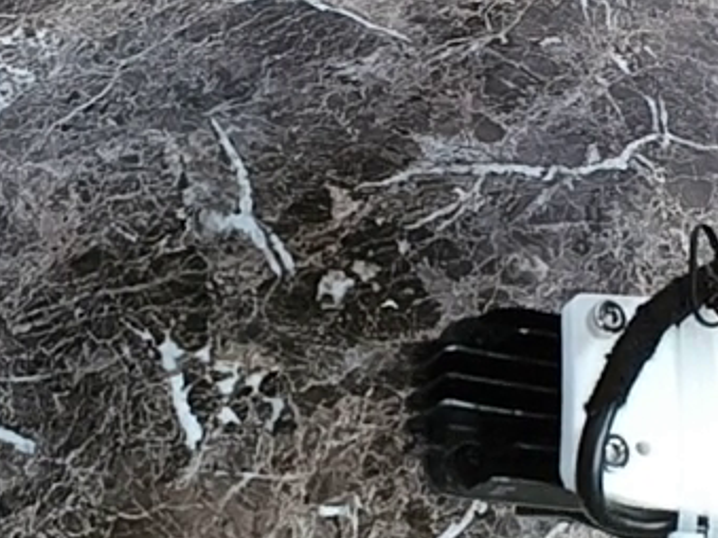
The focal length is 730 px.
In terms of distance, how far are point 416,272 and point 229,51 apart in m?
0.122

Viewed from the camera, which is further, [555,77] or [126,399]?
[555,77]

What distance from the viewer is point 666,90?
384 millimetres

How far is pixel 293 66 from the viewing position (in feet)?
1.001

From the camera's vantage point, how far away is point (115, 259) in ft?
0.821

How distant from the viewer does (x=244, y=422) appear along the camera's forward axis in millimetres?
244

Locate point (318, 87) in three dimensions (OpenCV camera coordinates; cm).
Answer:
(-1.6, -7.8, 30.5)

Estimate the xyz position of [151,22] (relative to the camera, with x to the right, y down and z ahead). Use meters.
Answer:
(-0.088, -0.107, 0.292)

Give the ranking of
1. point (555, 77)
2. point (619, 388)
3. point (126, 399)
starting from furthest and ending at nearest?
point (555, 77) → point (126, 399) → point (619, 388)

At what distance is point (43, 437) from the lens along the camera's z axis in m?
0.220

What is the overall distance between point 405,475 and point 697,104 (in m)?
0.283

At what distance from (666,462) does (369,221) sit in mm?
181

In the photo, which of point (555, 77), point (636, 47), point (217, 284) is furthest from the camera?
point (636, 47)

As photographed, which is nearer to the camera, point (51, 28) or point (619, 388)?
point (619, 388)

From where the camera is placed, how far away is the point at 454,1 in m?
0.353

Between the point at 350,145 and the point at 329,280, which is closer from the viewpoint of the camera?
the point at 329,280

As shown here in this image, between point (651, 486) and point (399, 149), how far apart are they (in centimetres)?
20.8

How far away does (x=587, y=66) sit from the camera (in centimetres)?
36.7

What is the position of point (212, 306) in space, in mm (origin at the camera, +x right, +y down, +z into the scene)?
(-52, 13, 256)

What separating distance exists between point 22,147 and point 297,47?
0.127 metres

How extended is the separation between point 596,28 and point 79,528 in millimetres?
357

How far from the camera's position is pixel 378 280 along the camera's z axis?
28.1cm

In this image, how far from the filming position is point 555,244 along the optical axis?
0.316m
